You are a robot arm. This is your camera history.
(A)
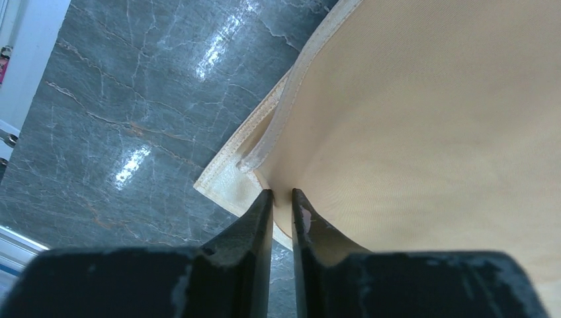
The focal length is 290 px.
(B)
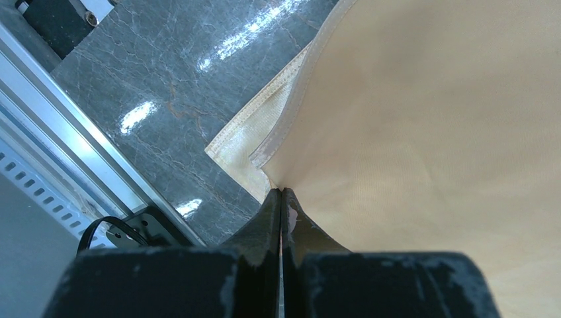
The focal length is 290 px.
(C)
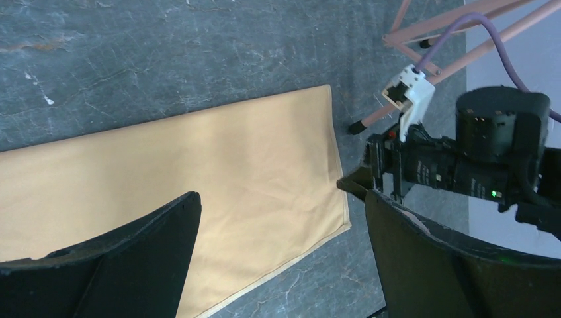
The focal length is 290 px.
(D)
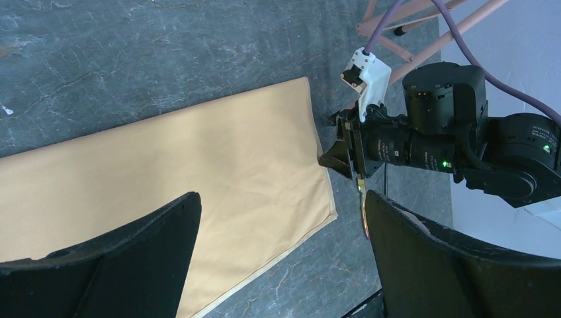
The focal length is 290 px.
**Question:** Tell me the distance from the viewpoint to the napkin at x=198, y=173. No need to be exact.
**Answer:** Around 346 mm.

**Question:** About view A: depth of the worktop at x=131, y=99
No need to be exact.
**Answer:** 157 mm from the camera.

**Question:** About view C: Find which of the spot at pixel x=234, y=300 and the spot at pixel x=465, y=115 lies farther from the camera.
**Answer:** The spot at pixel x=234, y=300 is further.

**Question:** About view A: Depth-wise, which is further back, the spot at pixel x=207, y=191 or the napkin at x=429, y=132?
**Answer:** It's the spot at pixel x=207, y=191.

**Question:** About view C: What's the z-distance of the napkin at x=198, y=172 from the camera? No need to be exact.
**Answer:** 338 mm, roughly.

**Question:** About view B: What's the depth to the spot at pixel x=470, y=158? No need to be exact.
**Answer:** Looks like 190 mm.

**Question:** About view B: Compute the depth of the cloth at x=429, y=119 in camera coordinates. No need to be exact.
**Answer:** 181 mm, roughly.

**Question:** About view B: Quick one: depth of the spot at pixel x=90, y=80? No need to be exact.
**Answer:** It's roughly 208 mm from the lens.

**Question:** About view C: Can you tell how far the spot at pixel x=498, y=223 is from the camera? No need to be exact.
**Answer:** Estimated at 749 mm.

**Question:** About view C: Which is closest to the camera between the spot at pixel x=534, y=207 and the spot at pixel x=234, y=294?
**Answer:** the spot at pixel x=534, y=207

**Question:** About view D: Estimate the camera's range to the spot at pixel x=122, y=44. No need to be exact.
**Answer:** About 296 mm from the camera.

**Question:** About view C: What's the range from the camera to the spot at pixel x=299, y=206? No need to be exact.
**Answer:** The depth is 428 mm.

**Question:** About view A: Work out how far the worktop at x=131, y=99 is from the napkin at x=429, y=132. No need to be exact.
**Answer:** The distance is about 163 mm.

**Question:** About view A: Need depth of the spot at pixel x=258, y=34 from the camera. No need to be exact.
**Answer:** Its depth is about 132 mm.

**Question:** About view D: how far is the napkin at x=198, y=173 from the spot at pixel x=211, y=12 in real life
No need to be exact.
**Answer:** My estimate is 203 mm.

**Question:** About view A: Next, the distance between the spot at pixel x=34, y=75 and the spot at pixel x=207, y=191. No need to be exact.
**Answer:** It's about 125 mm.

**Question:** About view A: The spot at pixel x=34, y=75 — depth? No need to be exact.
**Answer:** Depth: 171 mm.

